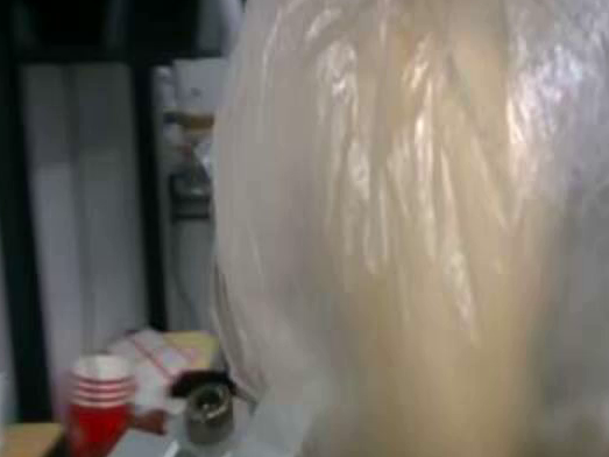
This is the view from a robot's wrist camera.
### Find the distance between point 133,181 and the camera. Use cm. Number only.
134.3

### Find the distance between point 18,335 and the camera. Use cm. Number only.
85.9

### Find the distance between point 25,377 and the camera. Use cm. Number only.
87.1

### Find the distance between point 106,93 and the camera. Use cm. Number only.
120.5

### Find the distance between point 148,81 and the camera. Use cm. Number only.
131.3

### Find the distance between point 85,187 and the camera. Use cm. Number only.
113.1

